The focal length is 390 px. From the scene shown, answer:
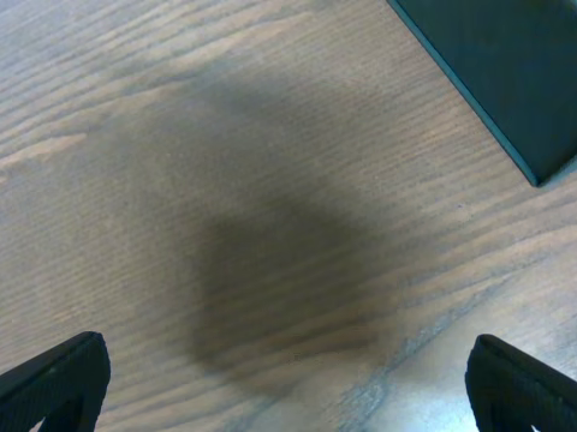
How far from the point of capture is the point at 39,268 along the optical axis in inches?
8.82

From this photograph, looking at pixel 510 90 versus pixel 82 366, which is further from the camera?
pixel 510 90

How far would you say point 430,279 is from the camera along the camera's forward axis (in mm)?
182

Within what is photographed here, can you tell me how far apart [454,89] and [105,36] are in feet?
0.748

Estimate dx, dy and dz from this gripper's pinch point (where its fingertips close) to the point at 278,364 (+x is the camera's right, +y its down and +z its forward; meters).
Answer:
(-0.003, 0.037, 0.089)

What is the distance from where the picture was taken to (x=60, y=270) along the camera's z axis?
221 mm

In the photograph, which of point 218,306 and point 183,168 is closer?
point 218,306

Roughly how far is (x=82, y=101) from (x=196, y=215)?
0.391 feet

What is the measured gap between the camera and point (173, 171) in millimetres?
224

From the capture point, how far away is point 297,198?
0.205 metres

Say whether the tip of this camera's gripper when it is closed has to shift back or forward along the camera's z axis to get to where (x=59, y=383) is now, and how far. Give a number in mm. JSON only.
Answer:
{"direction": "back", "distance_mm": 19}

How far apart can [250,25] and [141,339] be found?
0.638 feet

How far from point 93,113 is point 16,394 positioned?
22.1 cm

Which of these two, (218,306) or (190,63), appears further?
(190,63)

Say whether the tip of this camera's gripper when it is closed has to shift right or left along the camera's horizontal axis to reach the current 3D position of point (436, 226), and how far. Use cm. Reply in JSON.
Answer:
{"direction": "right", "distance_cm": 7.3}

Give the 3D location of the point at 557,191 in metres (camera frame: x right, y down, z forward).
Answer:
(0.125, -0.011, 0.182)

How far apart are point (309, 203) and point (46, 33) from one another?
0.236 metres

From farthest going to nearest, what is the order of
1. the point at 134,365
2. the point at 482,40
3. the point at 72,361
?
the point at 134,365
the point at 482,40
the point at 72,361

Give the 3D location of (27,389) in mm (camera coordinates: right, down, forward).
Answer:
(-46, 30, 67)

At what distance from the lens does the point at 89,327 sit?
0.208m

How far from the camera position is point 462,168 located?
19.3 centimetres

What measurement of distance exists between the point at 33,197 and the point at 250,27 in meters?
0.172

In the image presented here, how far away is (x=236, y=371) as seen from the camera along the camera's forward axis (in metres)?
0.187

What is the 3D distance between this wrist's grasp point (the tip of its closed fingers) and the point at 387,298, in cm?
10.1

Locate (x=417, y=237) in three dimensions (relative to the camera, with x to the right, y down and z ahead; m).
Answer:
(0.062, 0.010, 0.188)

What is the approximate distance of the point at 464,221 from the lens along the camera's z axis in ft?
0.610

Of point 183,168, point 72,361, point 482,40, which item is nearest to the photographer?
point 72,361
